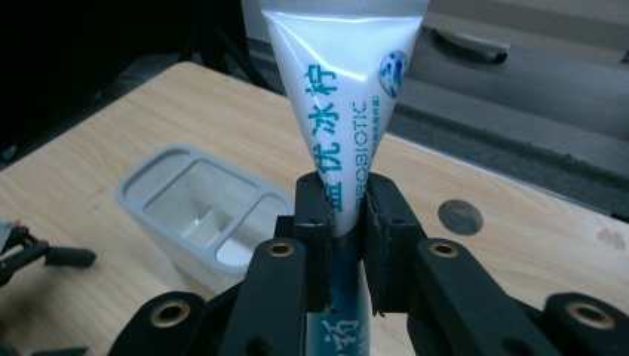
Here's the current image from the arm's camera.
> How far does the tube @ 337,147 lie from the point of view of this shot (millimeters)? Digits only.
83
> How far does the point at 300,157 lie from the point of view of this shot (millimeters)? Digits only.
440
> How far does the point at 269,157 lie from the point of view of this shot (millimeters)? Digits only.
441
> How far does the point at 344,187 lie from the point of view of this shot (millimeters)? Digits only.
88
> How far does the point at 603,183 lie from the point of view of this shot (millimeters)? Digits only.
1133
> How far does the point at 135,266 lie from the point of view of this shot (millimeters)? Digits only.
341
